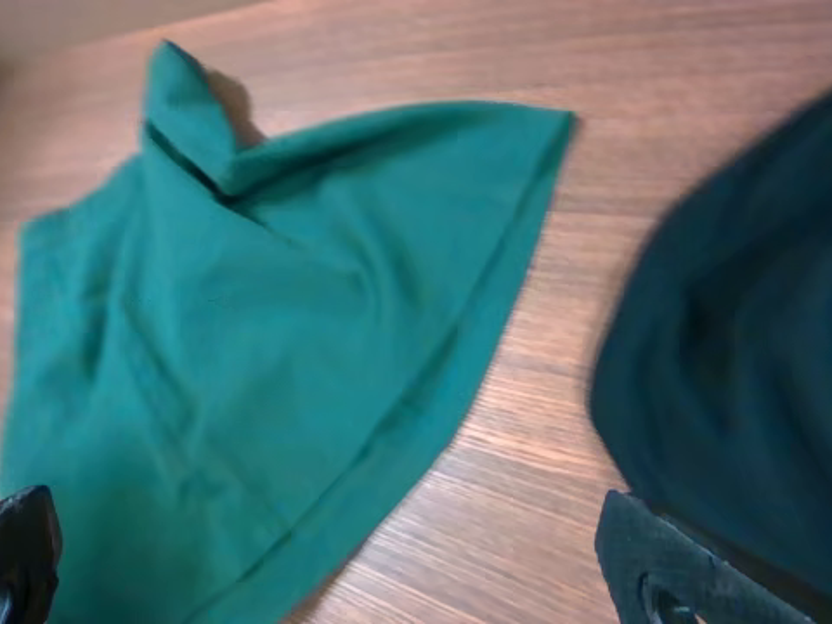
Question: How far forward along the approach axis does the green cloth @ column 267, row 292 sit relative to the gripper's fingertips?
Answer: It's 11.9 inches.

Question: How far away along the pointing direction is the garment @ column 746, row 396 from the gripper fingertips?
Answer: 4.4 inches more.

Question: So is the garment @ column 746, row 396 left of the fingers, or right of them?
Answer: I'm going with right.

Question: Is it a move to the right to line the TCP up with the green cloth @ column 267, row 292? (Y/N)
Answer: N

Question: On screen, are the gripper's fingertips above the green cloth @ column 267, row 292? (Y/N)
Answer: N.

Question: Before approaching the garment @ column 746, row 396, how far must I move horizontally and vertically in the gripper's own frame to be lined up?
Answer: Aligning the claw with the garment @ column 746, row 396 in the end effector's frame takes 6.1 inches to the right and 1.9 inches down.

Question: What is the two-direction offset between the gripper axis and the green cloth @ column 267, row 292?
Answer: The gripper should go 2.1 inches to the left and 3.3 inches down.

